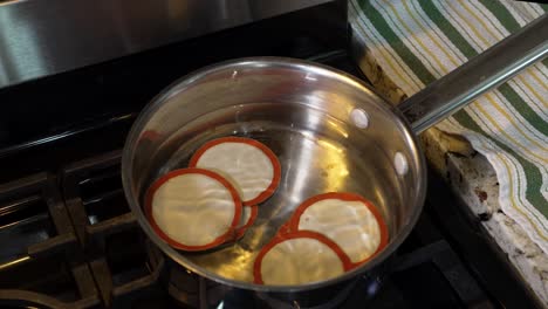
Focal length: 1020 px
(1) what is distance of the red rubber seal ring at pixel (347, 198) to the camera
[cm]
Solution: 74.2 centimetres, roughly.
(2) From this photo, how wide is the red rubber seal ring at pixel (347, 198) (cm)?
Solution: It measures about 6.4 centimetres.
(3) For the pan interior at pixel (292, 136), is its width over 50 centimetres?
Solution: no
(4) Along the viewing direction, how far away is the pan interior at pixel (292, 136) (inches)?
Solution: That's 31.2 inches.
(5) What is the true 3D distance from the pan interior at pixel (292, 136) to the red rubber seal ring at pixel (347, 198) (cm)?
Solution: Around 7.9 centimetres, point to point.
